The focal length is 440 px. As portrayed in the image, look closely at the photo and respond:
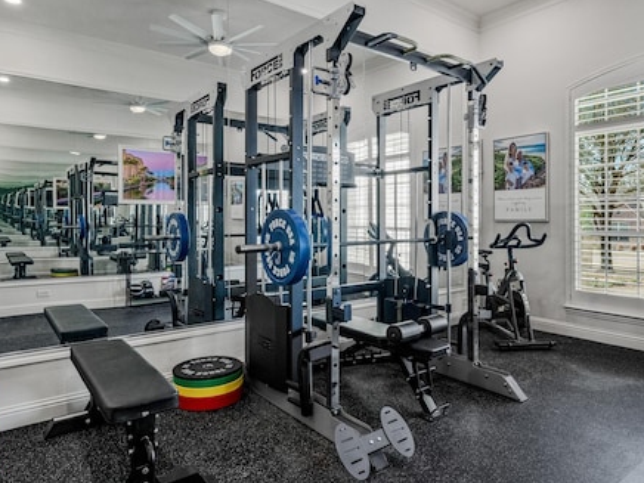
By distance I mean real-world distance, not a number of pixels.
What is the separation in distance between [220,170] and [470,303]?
6.93ft

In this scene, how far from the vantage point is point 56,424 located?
257 cm

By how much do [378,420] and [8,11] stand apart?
10.7ft

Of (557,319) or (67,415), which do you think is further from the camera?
(557,319)

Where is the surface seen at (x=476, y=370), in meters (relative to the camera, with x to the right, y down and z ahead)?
(1.10, 0.91, 3.16)

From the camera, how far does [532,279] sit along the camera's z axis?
4.86 m

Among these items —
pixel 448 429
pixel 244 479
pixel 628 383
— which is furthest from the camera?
pixel 628 383

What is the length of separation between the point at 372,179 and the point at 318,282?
146 centimetres

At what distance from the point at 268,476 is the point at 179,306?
5.19ft

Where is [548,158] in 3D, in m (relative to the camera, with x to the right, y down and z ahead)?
(2.43, -0.89, 4.62)

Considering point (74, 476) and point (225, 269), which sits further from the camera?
point (225, 269)

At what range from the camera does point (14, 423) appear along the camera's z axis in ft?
8.72

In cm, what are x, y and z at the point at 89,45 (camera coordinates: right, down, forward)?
(-150, -127, 290)

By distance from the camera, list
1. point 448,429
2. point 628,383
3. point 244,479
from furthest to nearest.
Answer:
point 628,383
point 448,429
point 244,479

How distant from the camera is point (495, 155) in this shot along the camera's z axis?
5110 mm

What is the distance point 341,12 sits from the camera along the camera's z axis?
2.28 m

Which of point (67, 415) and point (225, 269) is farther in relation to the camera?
point (225, 269)

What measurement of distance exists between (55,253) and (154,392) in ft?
5.06

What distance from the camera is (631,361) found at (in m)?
3.74

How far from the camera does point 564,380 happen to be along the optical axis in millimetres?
3336

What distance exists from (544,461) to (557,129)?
3.54m

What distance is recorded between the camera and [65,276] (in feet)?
9.51

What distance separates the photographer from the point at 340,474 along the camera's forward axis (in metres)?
2.13
